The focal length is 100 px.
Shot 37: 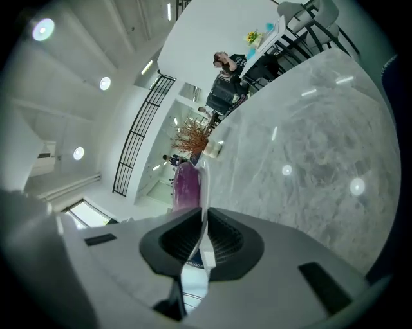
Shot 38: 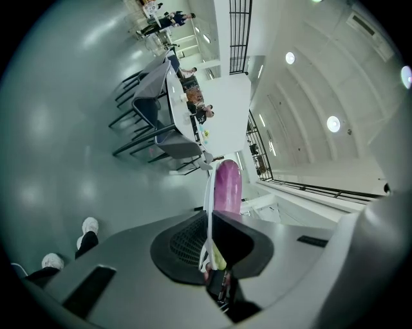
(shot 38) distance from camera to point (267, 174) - 5.66 m.
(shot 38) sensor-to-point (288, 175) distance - 5.47 m.
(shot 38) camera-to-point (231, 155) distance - 6.78 m.
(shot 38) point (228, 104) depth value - 4.18 m.
